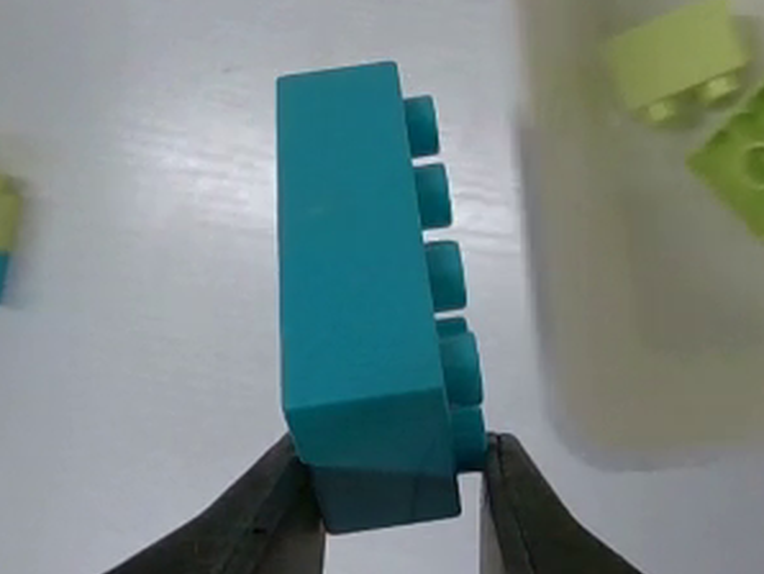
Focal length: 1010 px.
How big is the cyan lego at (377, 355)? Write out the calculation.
True span ≈ 6.8 cm
Edges: (342, 70), (398, 523)
Apparent span = √((398 − 342)² + (523 − 70)²) = 456 px
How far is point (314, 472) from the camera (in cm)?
12.7
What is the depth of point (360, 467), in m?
0.127
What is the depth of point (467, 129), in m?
0.297
